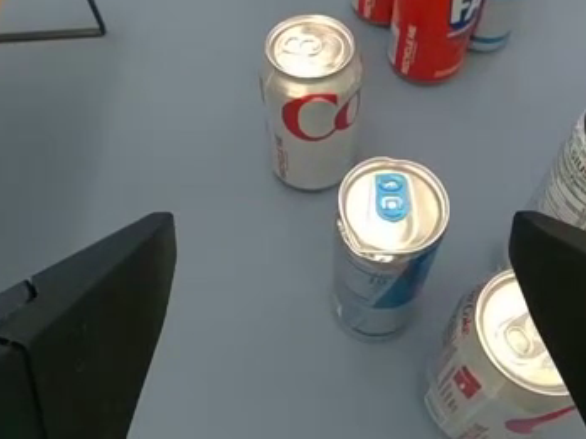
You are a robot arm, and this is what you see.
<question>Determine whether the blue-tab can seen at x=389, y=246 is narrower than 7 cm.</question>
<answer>yes</answer>
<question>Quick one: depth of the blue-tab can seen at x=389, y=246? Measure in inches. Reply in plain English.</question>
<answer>Measured from the camera, the blue-tab can seen at x=389, y=246 is 9.8 in away.</answer>
